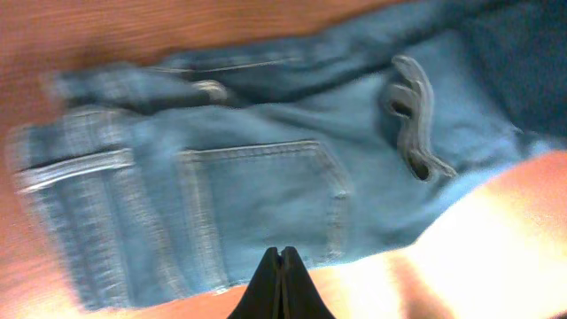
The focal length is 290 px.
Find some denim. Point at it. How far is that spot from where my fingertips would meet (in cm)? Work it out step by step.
Where the fingertips would meet: pixel (281, 261), depth ≈ 9.5 cm
Denim: pixel (306, 143), depth ≈ 29.2 cm
Ahead = object depth − fingertip depth = 29.2 − 9.5 = 19.7 cm
Right of the fingertips ≈ 2.2 cm
Down from the fingertips ≈ -5.1 cm
Distance = √(ahead² + right² + down²) = √(19.7² + 2.2² + (-5.1)²) = 20.5 cm
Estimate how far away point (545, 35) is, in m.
0.338
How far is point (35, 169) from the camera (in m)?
0.244
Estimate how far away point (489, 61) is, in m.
0.346
